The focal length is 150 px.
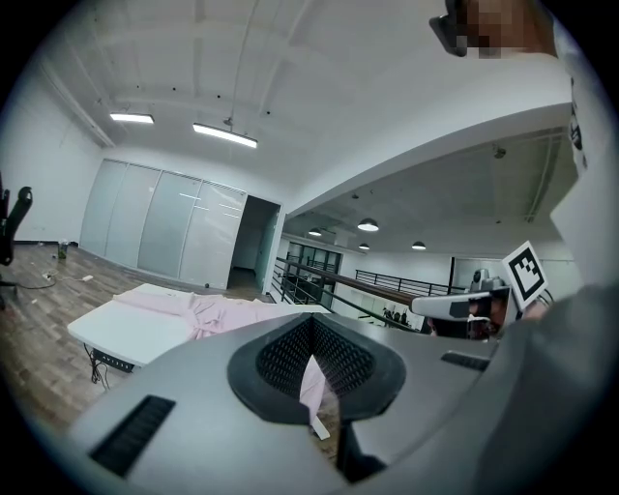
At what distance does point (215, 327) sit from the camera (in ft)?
1.742

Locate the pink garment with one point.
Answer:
[209, 312]

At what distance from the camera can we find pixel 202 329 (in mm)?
484
